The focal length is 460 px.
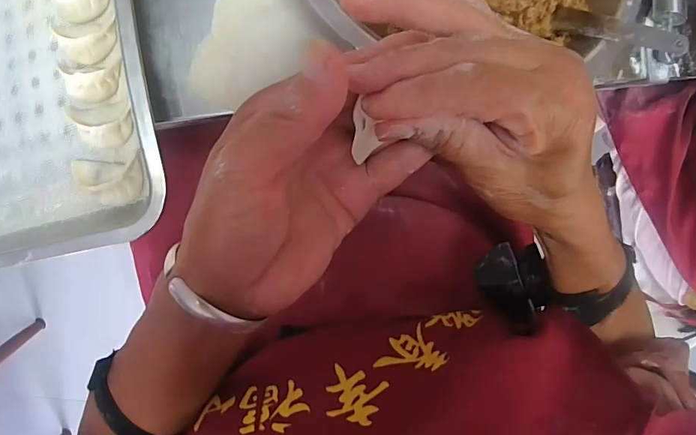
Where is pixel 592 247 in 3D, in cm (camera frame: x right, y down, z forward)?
(13.2, 2.0, 22.6)

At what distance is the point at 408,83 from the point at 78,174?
0.27 m

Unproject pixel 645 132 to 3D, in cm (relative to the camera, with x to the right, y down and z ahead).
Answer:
(36.6, -9.2, 47.7)

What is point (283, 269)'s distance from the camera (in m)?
0.20

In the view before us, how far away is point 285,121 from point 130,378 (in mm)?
172

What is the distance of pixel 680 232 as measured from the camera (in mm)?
461

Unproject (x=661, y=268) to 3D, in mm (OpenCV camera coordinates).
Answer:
(415, 84, 512)

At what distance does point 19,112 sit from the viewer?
0.31 m

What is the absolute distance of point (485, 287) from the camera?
0.966 feet

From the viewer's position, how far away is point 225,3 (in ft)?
1.04

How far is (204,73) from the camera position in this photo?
0.32 meters

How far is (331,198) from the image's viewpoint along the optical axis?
216mm

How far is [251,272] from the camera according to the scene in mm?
188

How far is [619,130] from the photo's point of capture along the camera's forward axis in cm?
51.1
